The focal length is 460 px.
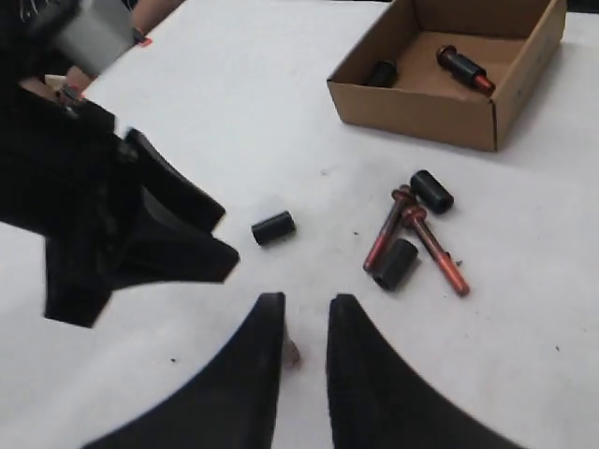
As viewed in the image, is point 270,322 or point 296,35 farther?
point 296,35

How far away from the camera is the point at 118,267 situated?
0.223 m

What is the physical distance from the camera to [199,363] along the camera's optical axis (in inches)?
13.62

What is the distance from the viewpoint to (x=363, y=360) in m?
0.081

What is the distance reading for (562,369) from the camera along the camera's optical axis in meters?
0.261

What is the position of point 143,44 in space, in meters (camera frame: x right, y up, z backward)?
(-0.263, 0.268, -0.772)

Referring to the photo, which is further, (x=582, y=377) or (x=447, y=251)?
(x=447, y=251)

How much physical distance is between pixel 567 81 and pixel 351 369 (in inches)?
15.62

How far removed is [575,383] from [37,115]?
0.995ft

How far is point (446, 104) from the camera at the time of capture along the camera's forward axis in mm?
357

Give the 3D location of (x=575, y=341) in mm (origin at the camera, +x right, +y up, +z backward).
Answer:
(158, -79, -267)

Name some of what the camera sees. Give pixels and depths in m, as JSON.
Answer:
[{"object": "box", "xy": [440, 104], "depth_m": 0.361}, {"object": "lone sleeve", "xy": [380, 72], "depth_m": 0.451}]

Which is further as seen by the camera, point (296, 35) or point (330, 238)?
point (296, 35)

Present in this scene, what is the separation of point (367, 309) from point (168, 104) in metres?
0.420

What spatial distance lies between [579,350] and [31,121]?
0.306 m

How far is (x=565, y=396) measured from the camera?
0.252 metres

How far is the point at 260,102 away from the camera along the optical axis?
536 mm

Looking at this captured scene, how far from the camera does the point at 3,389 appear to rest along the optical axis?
0.401m
